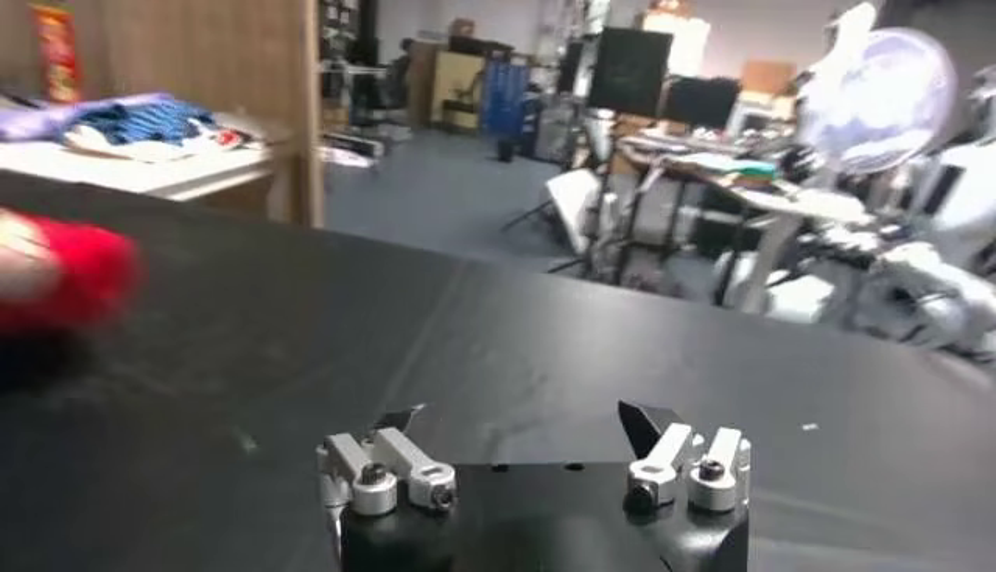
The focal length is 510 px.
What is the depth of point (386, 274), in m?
0.597
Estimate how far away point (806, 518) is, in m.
0.340
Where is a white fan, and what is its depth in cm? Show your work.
Pixel: (880, 92)
Endpoints: (839, 74), (931, 140)
Apparent size = √((931 − 839)² + (140 − 74)²) = 113 px
Physical size ≈ 28.0 cm
Distance = focal length × physical size / apparent size = 510 × 28.0 / 113 = 126.4 cm
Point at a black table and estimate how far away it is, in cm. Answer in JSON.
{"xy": [514, 358], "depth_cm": 47.0}
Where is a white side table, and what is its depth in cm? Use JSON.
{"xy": [156, 170], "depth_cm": 85.8}
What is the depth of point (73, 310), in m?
0.364
